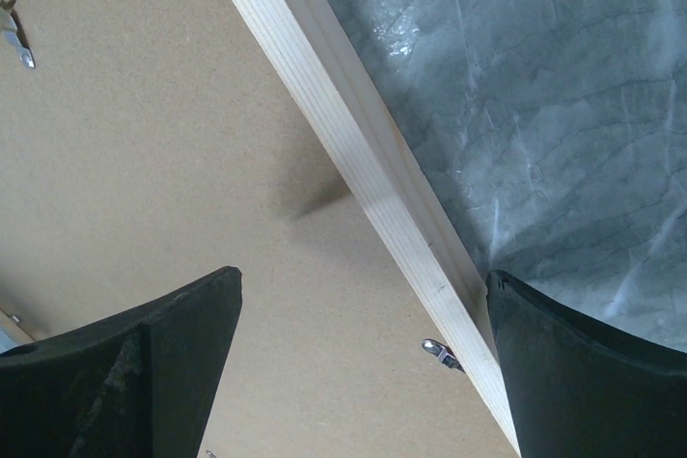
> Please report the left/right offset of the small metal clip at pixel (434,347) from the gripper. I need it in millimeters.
31 mm to the right
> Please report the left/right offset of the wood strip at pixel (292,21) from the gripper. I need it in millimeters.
19 mm to the left
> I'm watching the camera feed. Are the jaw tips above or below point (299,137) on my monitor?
below
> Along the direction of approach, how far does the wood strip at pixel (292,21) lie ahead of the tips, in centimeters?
4.0 cm
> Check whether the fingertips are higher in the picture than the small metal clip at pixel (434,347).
yes
